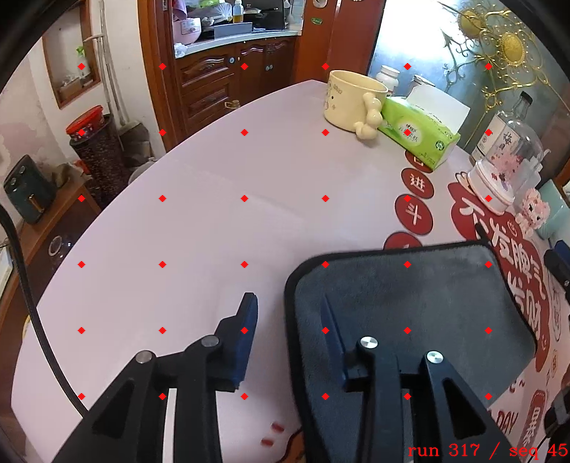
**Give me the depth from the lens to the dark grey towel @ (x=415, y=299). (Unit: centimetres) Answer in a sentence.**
It's about 16.6 centimetres away.

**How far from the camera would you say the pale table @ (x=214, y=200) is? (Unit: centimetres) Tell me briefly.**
21.8 centimetres or so.

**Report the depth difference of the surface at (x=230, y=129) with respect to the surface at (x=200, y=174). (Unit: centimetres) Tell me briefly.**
Roughly 5.9 centimetres.

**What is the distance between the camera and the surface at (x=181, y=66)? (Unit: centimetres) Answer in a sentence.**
The depth is 77.5 centimetres.

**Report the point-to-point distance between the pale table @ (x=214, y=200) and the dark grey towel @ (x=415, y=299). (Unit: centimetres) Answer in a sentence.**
My estimate is 21.1 centimetres.

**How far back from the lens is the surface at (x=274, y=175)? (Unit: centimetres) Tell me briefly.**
Close to 24.4 centimetres.

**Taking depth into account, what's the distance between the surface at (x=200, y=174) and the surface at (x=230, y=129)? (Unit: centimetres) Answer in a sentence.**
They're about 10.3 centimetres apart.

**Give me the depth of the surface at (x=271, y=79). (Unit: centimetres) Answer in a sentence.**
The depth is 146.7 centimetres.

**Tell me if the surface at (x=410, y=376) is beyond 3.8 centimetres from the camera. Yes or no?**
Yes

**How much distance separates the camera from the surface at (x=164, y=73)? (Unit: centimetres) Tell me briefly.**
About 67.8 centimetres.

